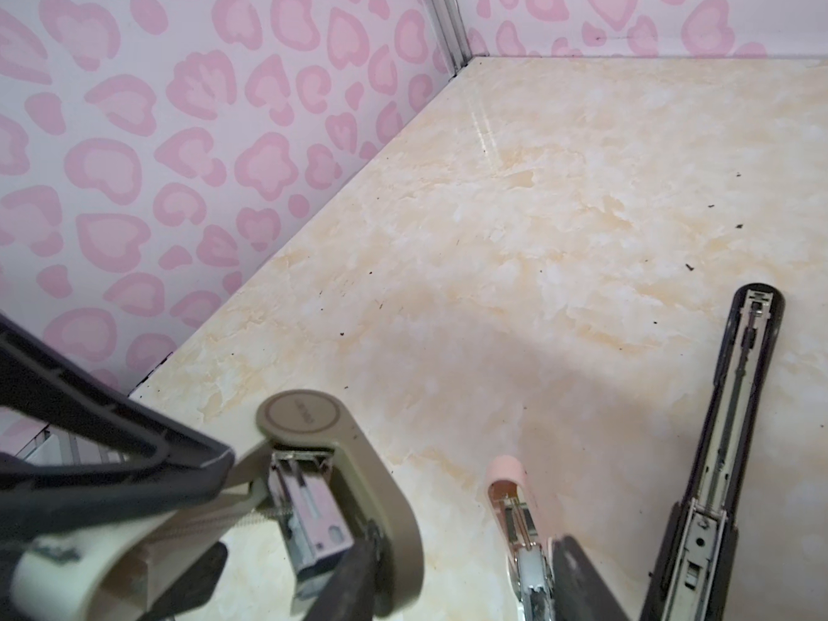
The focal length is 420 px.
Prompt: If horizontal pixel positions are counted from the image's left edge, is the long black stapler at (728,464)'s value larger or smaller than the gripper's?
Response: larger

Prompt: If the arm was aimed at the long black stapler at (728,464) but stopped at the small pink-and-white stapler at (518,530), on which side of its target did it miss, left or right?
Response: left

